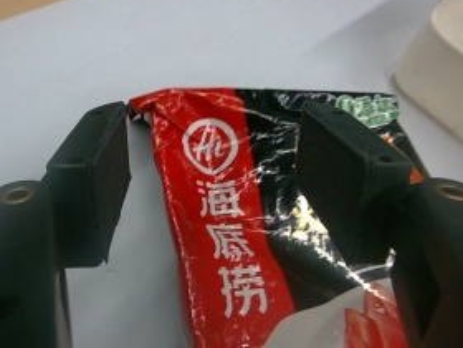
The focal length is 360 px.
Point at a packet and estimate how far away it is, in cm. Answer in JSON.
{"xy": [263, 269], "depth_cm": 13.7}
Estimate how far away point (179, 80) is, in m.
0.222
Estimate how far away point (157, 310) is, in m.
0.148
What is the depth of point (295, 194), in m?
0.156
